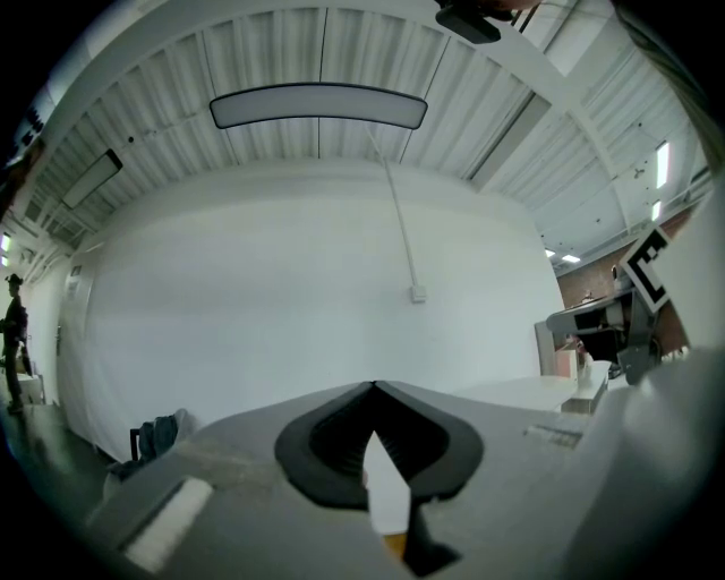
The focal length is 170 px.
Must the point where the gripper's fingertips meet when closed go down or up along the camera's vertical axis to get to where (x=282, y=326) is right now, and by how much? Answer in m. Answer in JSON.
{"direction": "down", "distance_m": 0.102}

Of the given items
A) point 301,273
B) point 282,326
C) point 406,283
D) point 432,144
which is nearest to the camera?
point 282,326

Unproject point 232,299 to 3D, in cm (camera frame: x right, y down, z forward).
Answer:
(-69.9, 2.5, 75.2)

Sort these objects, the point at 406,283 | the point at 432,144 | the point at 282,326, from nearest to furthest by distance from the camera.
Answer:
the point at 282,326 → the point at 406,283 → the point at 432,144

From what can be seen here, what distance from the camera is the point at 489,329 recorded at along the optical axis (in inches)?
38.26

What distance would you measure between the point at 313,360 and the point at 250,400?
36.9 cm

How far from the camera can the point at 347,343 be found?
0.80 m

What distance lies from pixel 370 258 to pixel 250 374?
862mm

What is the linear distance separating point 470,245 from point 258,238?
4.712ft

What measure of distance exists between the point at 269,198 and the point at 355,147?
0.80 metres

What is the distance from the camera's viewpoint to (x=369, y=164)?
3.988ft

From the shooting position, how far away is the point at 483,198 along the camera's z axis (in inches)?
55.08

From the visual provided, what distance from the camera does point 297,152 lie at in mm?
1084

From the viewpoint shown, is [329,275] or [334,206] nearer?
[329,275]

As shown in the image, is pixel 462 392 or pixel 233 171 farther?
pixel 233 171

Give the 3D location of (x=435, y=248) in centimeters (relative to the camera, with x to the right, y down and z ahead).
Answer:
(45.0, -30.6, 106.5)

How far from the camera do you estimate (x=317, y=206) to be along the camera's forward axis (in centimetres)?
99.9

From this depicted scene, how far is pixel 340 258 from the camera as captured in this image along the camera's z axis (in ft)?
3.02

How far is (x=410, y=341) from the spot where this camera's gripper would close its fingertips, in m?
0.80

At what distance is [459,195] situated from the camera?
1.32 metres

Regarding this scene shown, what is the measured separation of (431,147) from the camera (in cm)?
113.0

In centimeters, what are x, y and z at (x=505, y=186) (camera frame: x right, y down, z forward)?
(161.6, -127.2, 146.9)

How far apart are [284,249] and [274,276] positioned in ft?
0.55

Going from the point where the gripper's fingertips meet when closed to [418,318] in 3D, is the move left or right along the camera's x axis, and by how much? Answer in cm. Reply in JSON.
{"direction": "right", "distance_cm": 26.9}

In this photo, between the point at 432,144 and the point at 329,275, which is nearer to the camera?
the point at 329,275

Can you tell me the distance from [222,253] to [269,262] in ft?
1.05

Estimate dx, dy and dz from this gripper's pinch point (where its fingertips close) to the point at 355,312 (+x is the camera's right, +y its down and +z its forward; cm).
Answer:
(-7.0, 3.4, 74.0)
